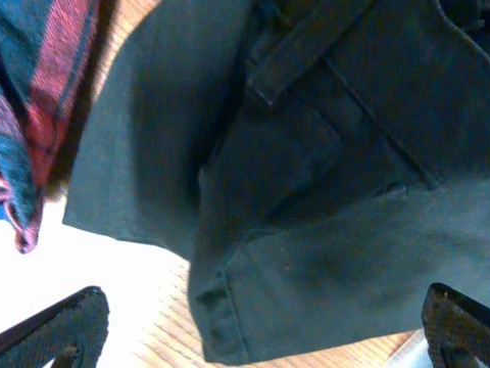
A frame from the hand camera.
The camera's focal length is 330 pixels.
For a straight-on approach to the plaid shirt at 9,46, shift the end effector 9 cm to the left and 6 cm up.
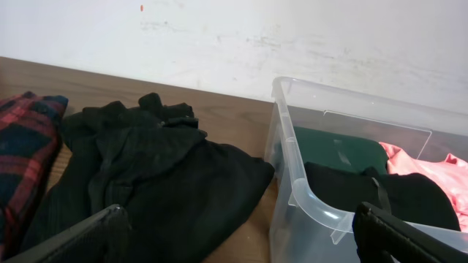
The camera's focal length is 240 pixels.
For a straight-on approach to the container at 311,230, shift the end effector 6 cm to the right and 7 cm down.
